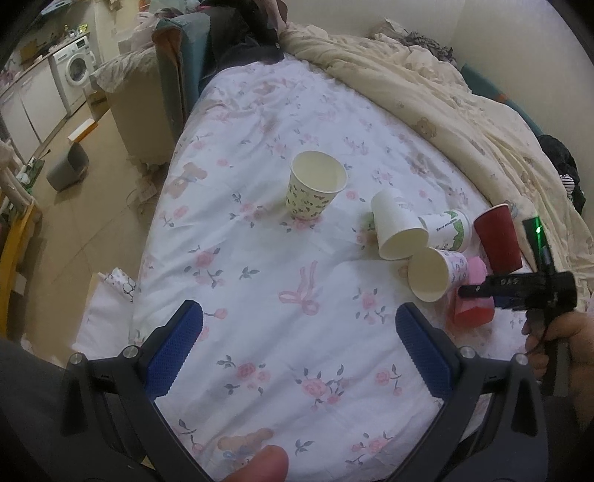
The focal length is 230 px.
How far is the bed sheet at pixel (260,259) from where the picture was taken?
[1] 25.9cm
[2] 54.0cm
1
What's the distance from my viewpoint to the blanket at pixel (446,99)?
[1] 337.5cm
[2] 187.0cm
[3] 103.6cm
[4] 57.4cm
4
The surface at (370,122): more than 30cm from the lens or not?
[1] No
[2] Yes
2
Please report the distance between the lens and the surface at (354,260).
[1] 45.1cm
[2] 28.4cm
2
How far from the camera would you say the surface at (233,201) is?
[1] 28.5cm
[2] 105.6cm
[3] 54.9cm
1
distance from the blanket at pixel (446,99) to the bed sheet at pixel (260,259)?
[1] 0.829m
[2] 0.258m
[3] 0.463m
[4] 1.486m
1
